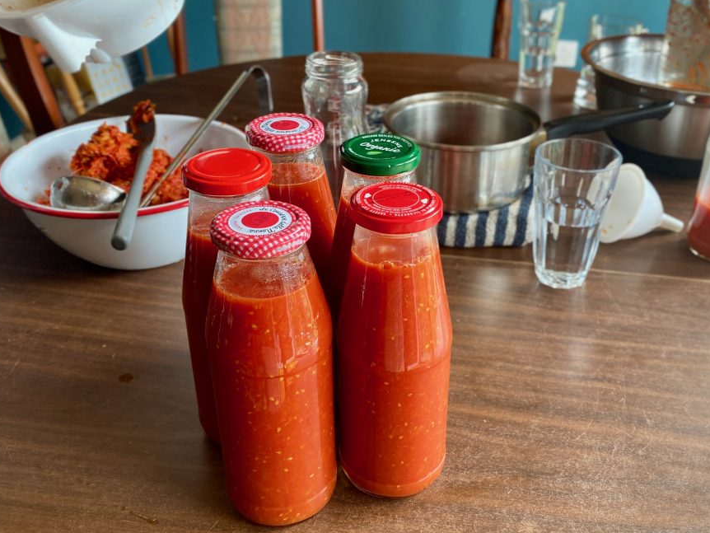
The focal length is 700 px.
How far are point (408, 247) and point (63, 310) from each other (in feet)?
1.62

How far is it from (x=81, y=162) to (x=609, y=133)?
0.79 m

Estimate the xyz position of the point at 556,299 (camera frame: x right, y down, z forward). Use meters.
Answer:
(0.24, 0.04, 0.81)

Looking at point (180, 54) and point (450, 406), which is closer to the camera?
point (450, 406)

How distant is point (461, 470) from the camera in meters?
0.59

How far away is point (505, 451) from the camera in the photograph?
60 centimetres

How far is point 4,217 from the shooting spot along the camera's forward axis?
993 millimetres

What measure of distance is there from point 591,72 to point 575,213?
2.10 ft

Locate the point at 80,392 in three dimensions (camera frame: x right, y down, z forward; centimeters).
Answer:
(-26, 12, 69)

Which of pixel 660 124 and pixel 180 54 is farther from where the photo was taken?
pixel 180 54

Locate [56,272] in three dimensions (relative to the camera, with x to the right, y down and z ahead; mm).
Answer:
(-364, 7, 880)

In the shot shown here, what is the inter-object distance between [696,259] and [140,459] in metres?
0.71

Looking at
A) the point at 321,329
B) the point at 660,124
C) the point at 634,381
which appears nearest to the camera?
the point at 321,329

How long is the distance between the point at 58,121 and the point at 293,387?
137cm

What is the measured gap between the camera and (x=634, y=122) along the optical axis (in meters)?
1.00

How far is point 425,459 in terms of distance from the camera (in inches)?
21.6

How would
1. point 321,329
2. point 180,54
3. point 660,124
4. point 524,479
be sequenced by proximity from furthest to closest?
point 180,54 > point 660,124 > point 524,479 > point 321,329

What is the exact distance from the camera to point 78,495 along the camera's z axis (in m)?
0.58

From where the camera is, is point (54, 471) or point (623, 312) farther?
point (623, 312)

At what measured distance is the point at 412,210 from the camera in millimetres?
446

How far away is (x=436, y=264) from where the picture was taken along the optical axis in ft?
1.63

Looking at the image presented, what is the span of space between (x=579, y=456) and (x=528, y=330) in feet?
0.62

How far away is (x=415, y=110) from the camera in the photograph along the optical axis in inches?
38.4
